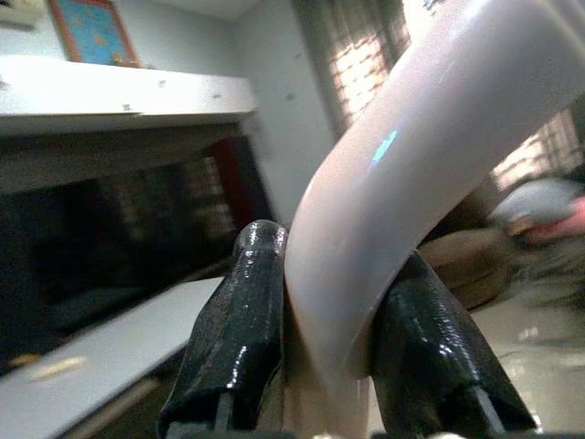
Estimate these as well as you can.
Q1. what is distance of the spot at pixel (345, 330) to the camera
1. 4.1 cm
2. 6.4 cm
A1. 2

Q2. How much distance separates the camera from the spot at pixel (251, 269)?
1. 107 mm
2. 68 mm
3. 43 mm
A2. 2

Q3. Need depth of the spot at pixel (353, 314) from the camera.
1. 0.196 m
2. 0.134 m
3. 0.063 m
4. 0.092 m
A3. 3

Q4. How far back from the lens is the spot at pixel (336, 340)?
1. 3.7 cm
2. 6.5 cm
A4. 2

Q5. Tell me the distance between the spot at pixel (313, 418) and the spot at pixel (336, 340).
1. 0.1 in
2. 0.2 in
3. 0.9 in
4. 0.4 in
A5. 3

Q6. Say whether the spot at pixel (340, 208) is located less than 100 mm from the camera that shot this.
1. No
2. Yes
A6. 2

